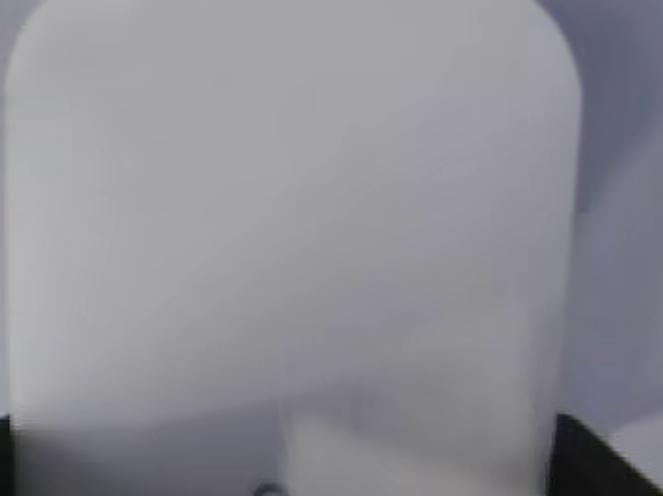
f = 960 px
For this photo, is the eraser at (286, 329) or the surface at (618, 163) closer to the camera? The eraser at (286, 329)
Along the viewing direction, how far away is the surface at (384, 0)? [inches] 4 in
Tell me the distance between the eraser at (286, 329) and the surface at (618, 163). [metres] 0.06 m
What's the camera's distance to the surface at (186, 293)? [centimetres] 10 cm
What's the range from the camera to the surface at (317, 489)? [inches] 4 in
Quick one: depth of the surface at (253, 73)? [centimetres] 10 cm
